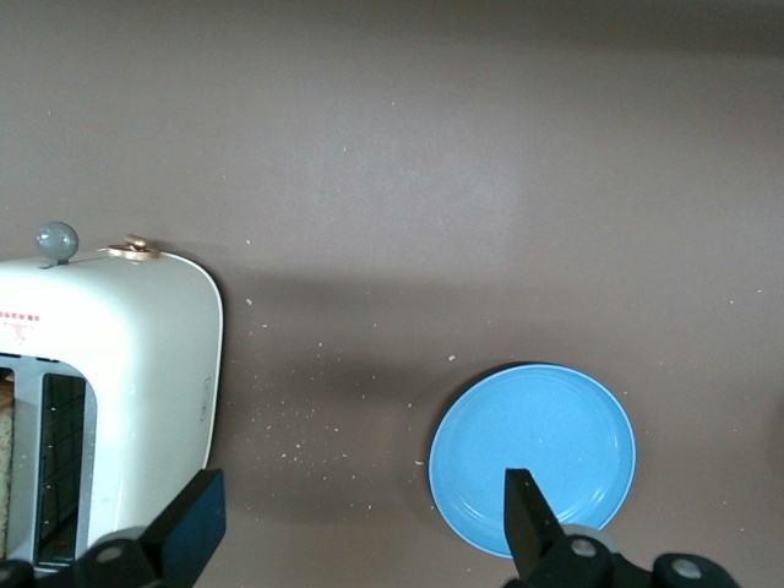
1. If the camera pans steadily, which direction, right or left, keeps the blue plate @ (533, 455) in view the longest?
right
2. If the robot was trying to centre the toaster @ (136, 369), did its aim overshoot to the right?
yes
